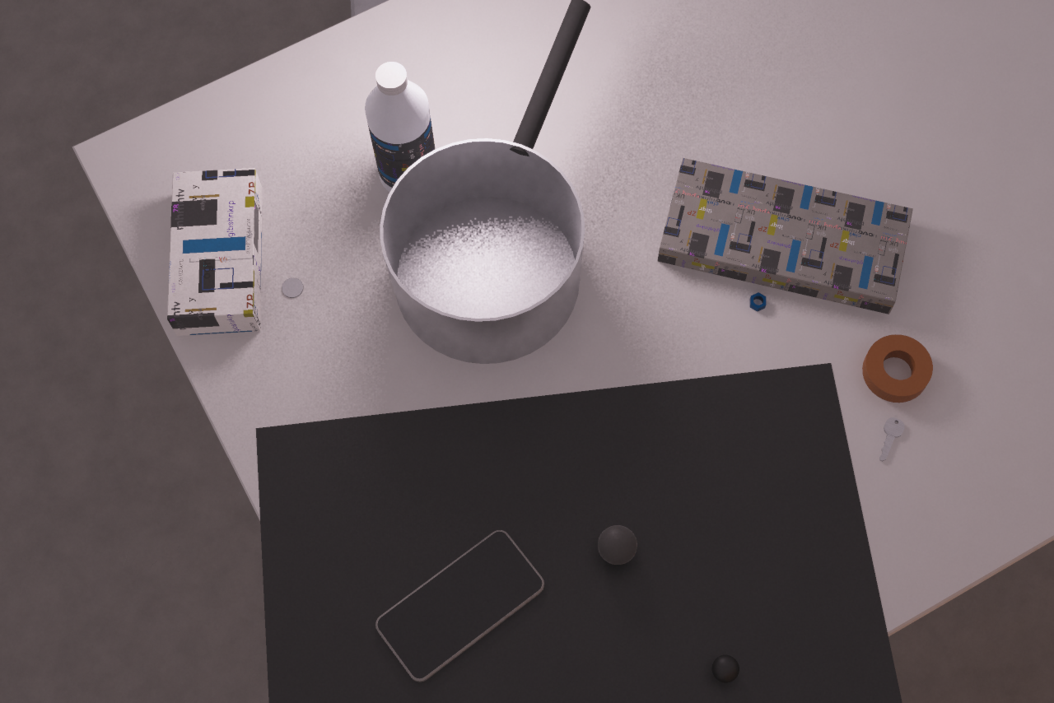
would the bottle be more than 0.03 m across
(A) Yes (B) No
A
Planning a pinch grasp: is the box at (215, 252) narrower than the 0.2 m finger gap?
(A) Yes (B) No
A
What is the distance between the coin at (292, 287) and the box at (215, 252), measured point to point? No need to be exact.
0.1 m
Estimate how far from the lens the phone is.
(A) 0.3 m (B) 0.5 m (C) 0.8 m (D) 1.4 m
D
